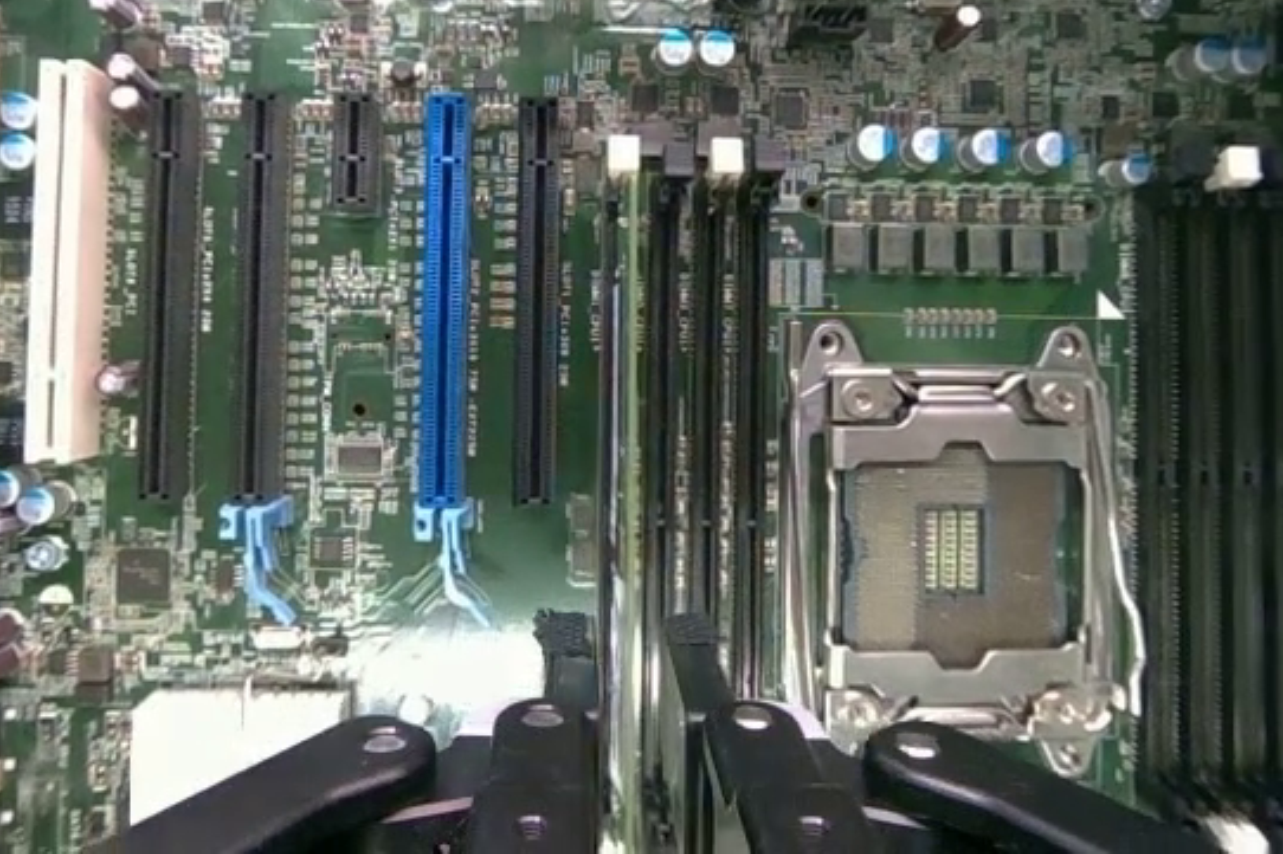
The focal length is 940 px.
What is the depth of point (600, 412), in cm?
21.1
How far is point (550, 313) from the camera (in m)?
0.211
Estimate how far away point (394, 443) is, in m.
0.210
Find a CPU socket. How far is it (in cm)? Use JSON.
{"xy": [950, 521], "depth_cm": 21.1}
